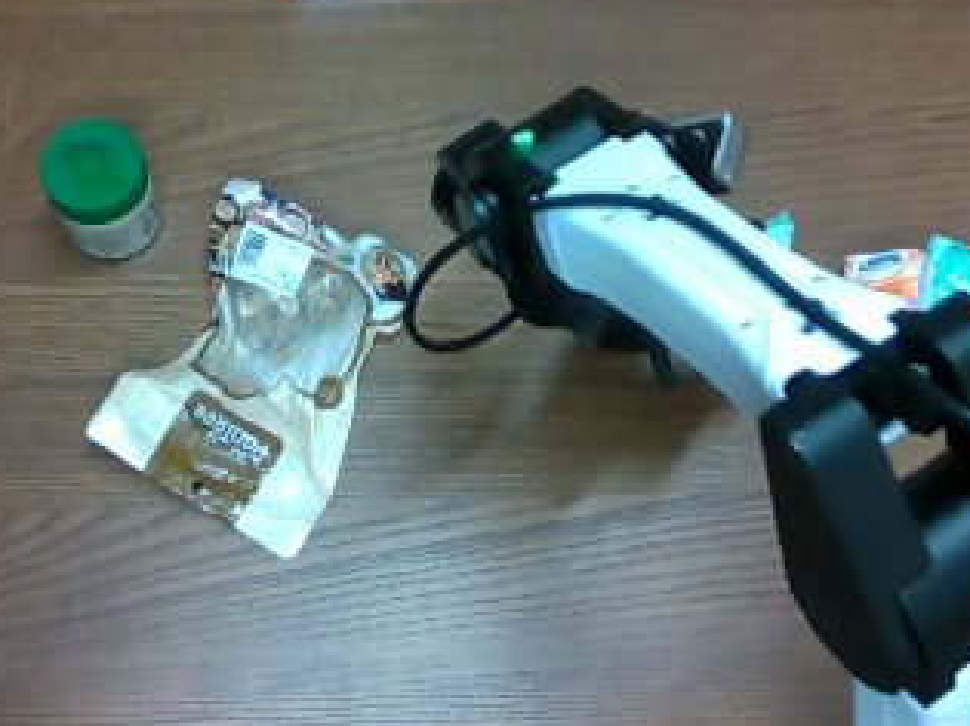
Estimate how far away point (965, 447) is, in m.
0.530
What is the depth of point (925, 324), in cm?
49.5
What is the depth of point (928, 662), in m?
0.499
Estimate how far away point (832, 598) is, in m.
0.513
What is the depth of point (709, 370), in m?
0.564
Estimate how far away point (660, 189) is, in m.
0.601
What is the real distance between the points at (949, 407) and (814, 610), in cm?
9.2
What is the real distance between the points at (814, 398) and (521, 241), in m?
0.197
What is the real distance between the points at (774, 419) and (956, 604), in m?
0.095
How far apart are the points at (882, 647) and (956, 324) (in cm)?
11.7
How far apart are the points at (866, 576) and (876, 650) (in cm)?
3.8
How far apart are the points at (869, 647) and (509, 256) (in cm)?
24.5
